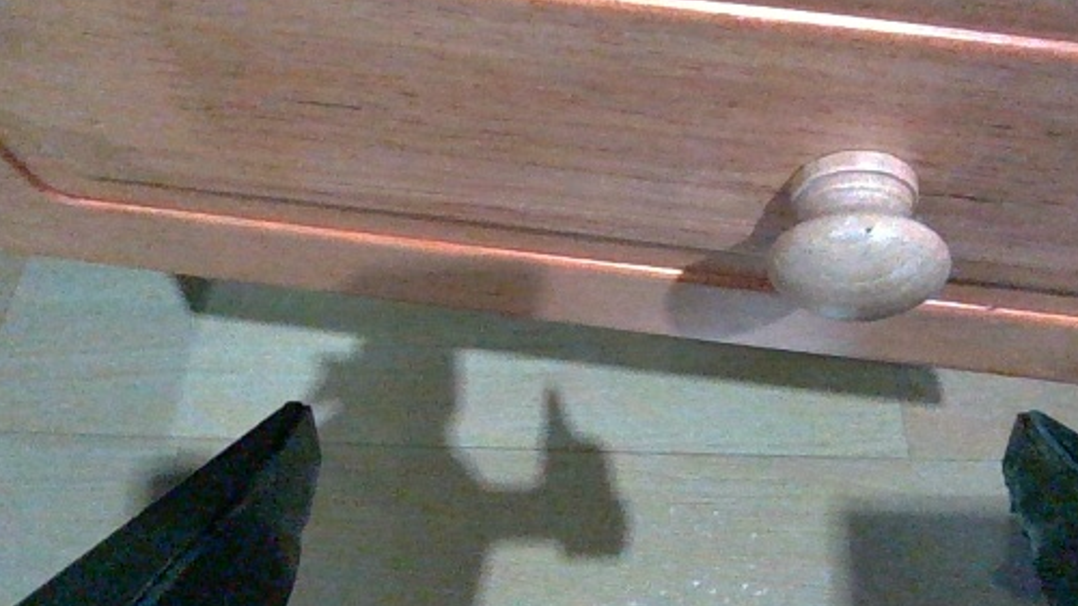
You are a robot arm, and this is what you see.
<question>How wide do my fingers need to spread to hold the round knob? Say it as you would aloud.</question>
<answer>Two centimetres</answer>
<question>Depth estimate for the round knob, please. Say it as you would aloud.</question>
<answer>Twelve centimetres</answer>
